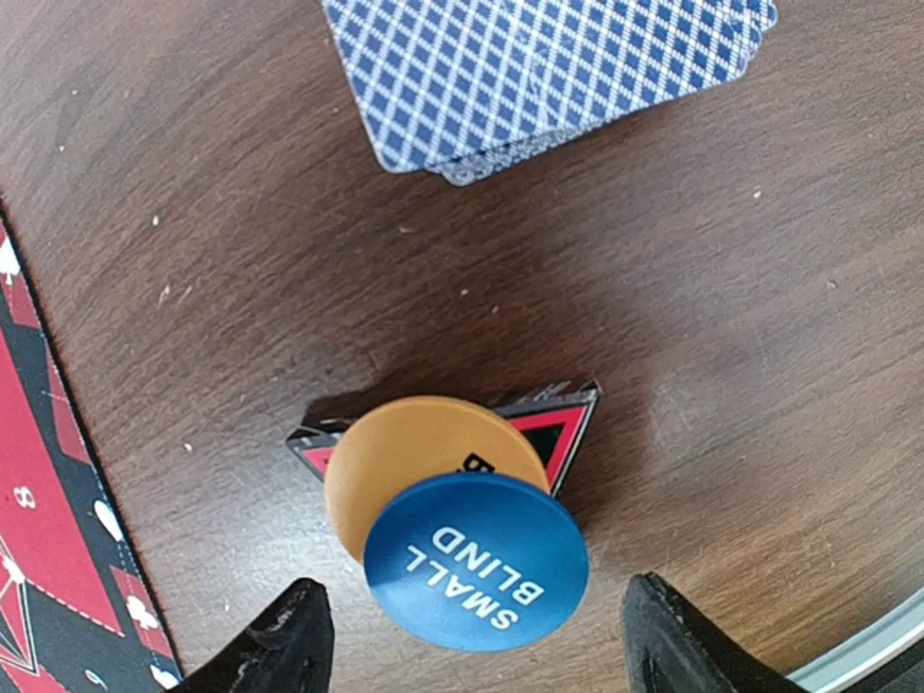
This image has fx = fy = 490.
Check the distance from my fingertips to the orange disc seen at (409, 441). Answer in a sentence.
It measures 0.038 meters.
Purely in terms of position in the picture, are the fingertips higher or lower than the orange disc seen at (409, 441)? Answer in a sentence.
The fingertips are lower in the picture.
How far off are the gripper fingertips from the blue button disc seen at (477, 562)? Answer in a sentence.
It's 0.011 meters.
